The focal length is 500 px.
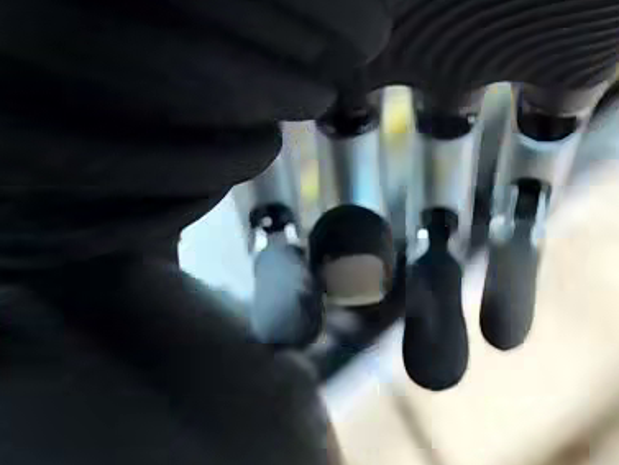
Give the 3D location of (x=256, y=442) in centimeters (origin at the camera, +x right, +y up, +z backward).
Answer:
(-1.0, -3.8, -8.8)

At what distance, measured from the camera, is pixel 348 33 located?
0.214 ft

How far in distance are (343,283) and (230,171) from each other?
0.209ft

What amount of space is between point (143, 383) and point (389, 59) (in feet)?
0.231

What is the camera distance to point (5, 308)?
0.089 m

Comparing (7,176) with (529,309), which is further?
(529,309)

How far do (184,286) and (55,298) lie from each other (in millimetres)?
22

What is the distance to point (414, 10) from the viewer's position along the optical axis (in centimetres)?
7.7

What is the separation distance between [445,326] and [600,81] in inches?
2.38

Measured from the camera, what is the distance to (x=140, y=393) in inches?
3.24

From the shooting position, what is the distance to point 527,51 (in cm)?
8.3

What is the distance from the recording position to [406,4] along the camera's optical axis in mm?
74

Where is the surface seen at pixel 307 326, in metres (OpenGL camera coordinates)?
(0.000, -0.019, -0.100)

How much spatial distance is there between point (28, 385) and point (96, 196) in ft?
0.100

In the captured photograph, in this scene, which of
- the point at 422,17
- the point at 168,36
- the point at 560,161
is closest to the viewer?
the point at 168,36

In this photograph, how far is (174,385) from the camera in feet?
0.281

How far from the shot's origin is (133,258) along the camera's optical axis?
98mm

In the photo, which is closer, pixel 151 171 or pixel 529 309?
pixel 151 171

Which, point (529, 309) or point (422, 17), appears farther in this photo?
point (529, 309)

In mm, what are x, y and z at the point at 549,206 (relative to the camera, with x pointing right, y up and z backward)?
(62, 7, -123)

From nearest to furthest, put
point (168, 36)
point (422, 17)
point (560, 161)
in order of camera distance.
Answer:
point (168, 36) < point (422, 17) < point (560, 161)

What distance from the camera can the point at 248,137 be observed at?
7.3cm
